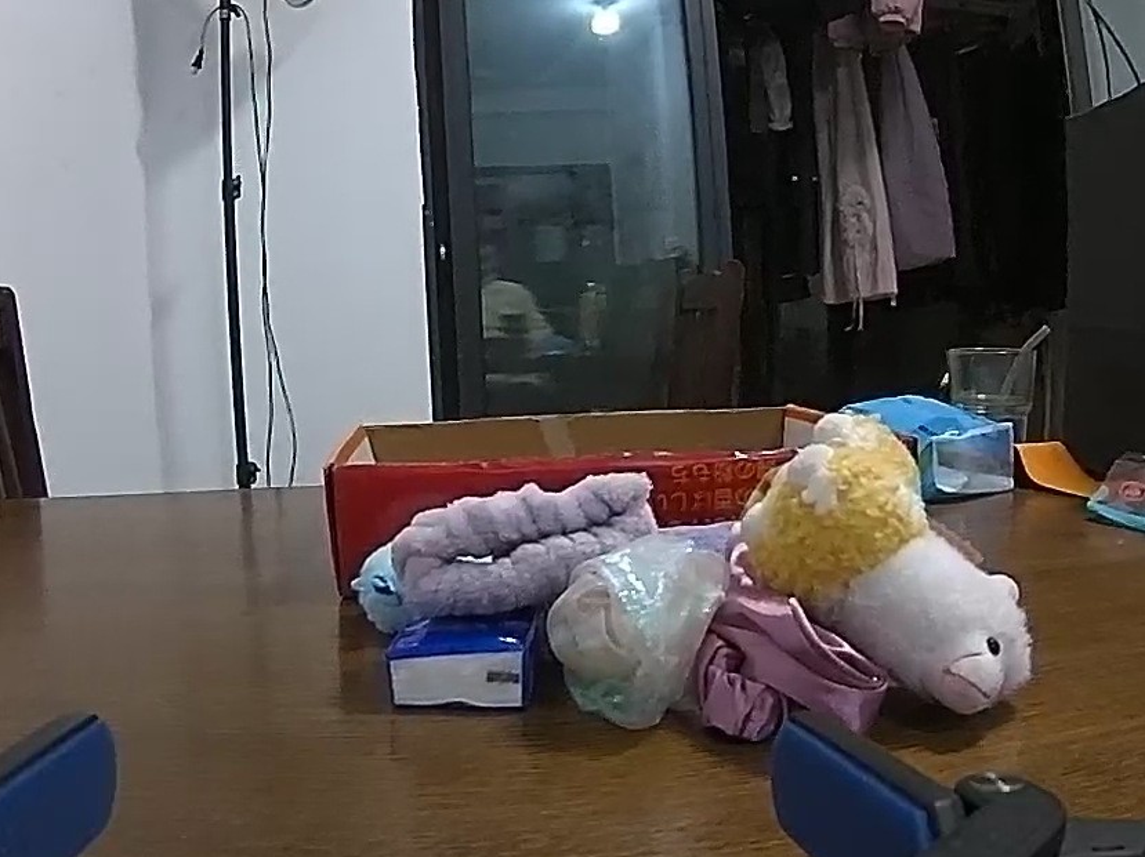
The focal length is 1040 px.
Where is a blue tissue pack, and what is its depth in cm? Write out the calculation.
Position in the image: (464, 661)
Edge pixels: (387, 669), (536, 662)
Span in pixels = √((536 − 387)² + (669 − 662)²) = 149 px
Real span ≈ 5.7 cm
Distance = focal length × real span / span in pixels = 1040 × 5.7 / 149 = 39.8 cm
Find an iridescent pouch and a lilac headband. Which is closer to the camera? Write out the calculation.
Iridescent pouch: pixel (630, 625), depth ≈ 35.0 cm
Lilac headband: pixel (520, 547), depth ≈ 39.8 cm
Compare the depths: 35.0 < 39.8
Answer: iridescent pouch
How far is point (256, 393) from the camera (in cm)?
215.9
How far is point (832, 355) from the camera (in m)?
3.666
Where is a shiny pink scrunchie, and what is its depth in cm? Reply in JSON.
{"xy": [776, 671], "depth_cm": 33.2}
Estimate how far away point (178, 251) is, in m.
2.147
